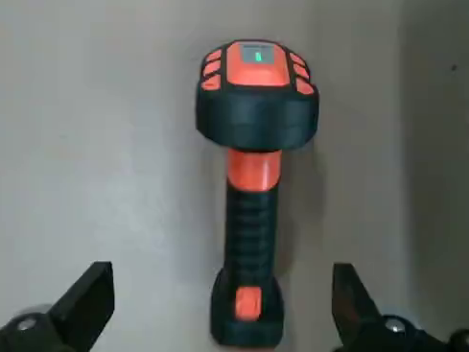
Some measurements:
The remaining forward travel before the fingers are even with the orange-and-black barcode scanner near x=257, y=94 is 0.04 m.
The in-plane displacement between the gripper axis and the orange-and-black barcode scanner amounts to 0.01 m to the right and 0.07 m up.
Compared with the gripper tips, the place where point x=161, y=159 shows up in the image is higher.
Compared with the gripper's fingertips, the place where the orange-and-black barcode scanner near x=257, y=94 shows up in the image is higher.
